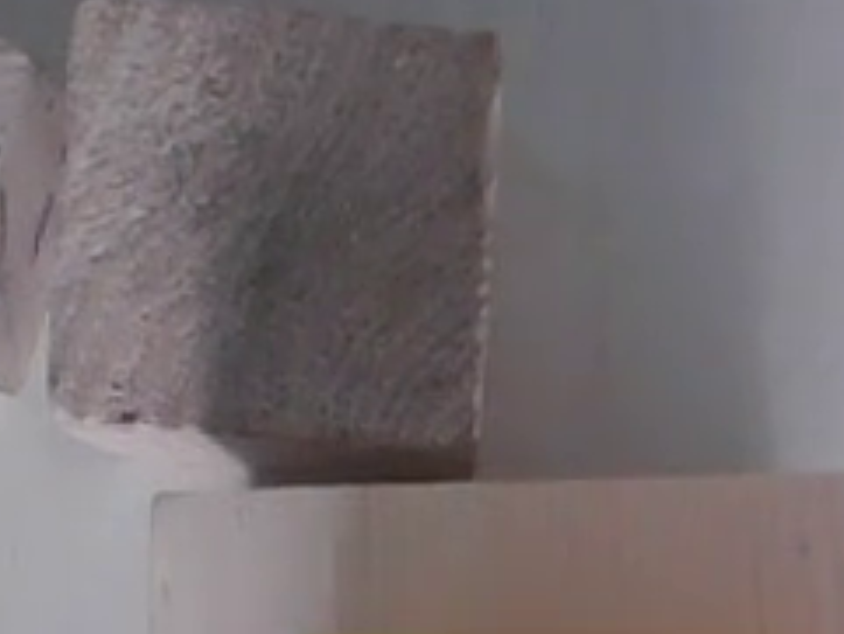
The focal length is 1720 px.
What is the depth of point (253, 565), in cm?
16.7
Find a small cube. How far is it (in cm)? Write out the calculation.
Pixel: (267, 285)
Endpoints: (58, 226), (484, 258)
Span in pixels = √((484 − 58)² + (258 − 226)²) = 427 px
Actual span ≈ 4.9 cm
Distance = focal length × actual span ÷ span in pixels = 1720 × 4.9 ÷ 427 = 19.7 cm
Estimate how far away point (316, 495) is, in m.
0.17
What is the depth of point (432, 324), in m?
0.20
